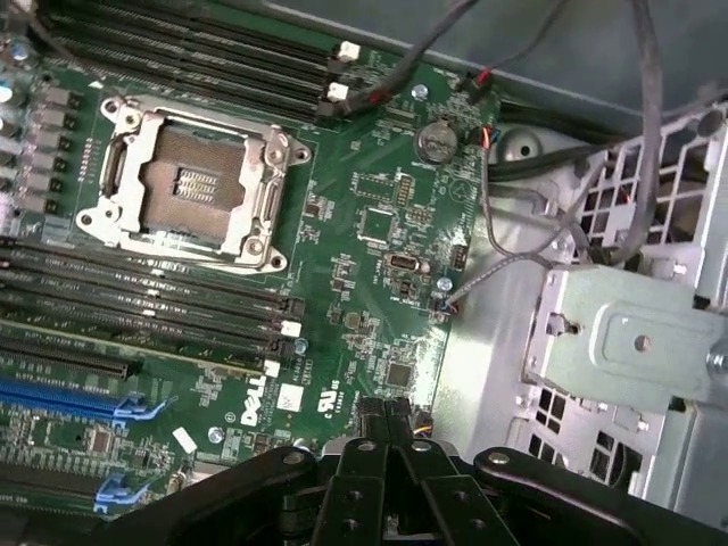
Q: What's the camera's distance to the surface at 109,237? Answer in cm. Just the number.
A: 21.7
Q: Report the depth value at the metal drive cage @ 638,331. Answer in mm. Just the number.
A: 164
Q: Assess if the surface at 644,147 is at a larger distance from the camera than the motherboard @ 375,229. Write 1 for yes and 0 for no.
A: 0
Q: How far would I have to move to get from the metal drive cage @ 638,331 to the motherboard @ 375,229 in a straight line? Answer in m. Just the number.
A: 0.126
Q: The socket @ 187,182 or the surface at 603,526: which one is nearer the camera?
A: surface at 603,526
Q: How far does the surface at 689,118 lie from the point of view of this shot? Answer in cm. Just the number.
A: 19.5
